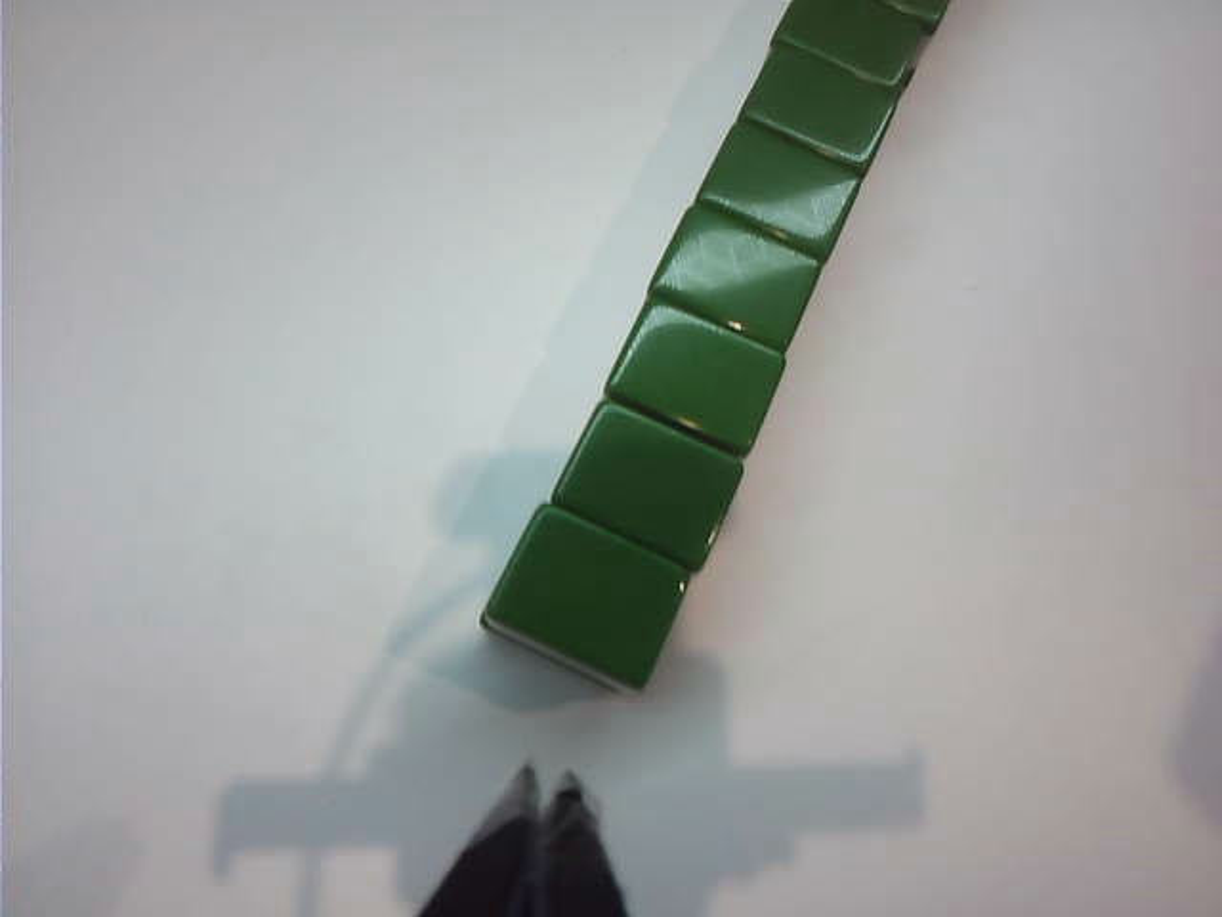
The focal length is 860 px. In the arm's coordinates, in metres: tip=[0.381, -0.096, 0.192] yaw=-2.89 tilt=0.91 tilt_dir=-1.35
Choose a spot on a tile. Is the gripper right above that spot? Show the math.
Tile: pixel (583, 593)
Going straight down, the gripper lands at: (559, 822)
Offset right in the picture ≈ 0.003 m
Offset up in the picture ≈ 0.053 m
Picture right, in the arm's axes = (cos(yaw), sin(yaw)) = (cos(-2.89), sin(-2.89)) = (-0.969, -0.249)
Picture up, in the arm's axes = (-sin(yaw), cos(yaw)) = (0.249, -0.969)
Move = offset right · picture right + offset up · picture up = 0.003 · (-0.969, -0.249) + 0.053 · (0.249, -0.969) = (0.010, -0.052) m
Goal = tip + move = (0.381, -0.096) + (0.010, -0.052) = (0.391, -0.148) m
Distance to move = √(0.010² + (-0.052)²) = 0.053 m
Lined up (within 0.02 m)? 0.053 ≥ 0.02, so no
